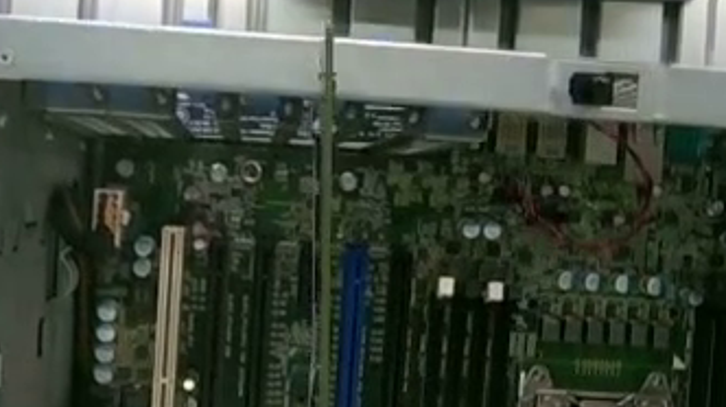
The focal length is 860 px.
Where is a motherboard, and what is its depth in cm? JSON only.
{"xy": [512, 298], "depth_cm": 38.1}
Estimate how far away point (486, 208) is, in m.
0.392
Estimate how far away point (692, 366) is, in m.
0.397
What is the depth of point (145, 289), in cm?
38.3
